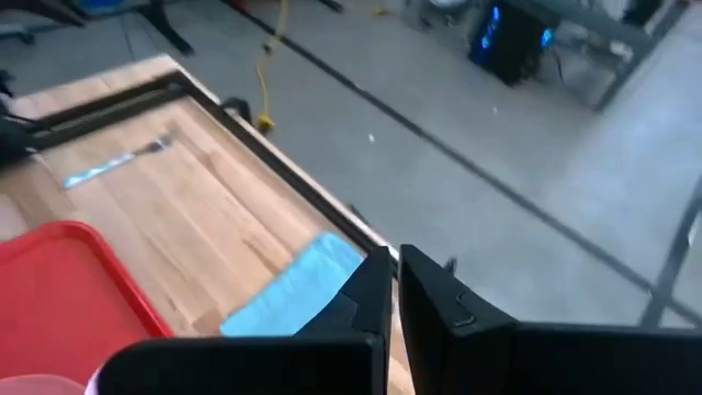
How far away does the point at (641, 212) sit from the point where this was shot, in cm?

200.6 centimetres.

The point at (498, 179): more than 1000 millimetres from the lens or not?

Yes.

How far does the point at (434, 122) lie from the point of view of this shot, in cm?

226.7 centimetres.

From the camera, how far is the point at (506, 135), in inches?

89.9 inches.

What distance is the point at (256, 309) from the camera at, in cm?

52.5 centimetres.

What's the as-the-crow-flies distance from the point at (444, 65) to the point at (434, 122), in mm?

738 millimetres.

